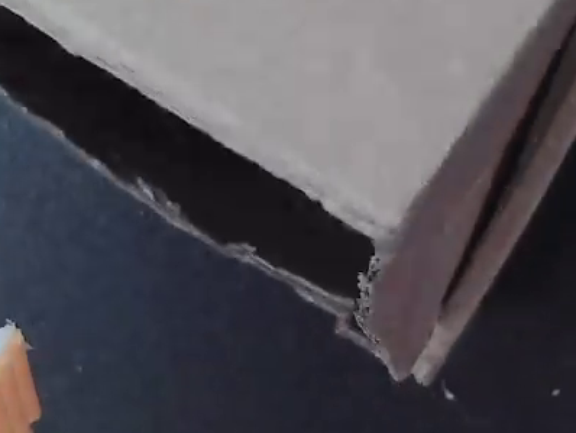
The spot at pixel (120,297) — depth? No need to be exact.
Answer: around 30 cm
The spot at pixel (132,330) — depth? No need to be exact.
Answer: around 29 cm
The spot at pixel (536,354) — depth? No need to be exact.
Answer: around 24 cm
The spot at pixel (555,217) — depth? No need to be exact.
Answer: around 24 cm
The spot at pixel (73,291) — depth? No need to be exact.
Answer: around 30 cm
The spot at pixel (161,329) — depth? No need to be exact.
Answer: around 29 cm
